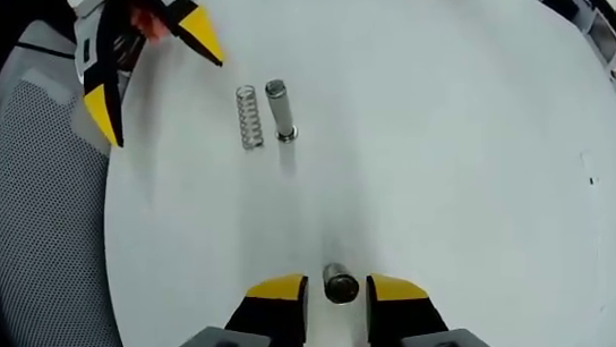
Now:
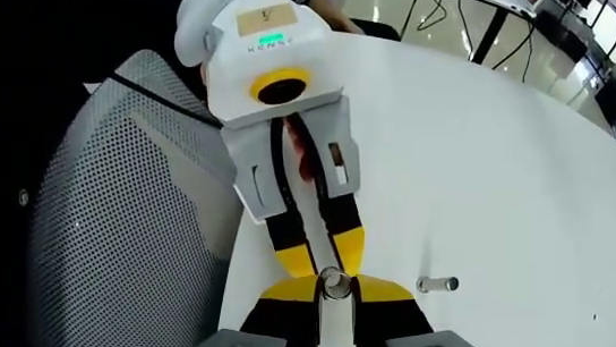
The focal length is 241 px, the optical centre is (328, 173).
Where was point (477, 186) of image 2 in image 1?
[349, 25]
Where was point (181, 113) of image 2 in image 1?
[60, 58]
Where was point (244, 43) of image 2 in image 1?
moved
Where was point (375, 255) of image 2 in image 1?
[221, 111]
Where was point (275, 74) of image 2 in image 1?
moved
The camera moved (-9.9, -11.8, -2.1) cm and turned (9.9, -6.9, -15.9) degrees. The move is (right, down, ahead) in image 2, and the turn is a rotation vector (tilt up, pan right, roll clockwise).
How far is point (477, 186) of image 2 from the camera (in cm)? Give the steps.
Same point in image 1: (349, 25)
Lens distortion: too large to triangulate
Estimated depth ≈ 25.9 cm
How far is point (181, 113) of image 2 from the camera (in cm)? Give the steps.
Same point in image 1: (60, 58)
Lens distortion: too large to triangulate
Estimated depth ≈ 17.7 cm
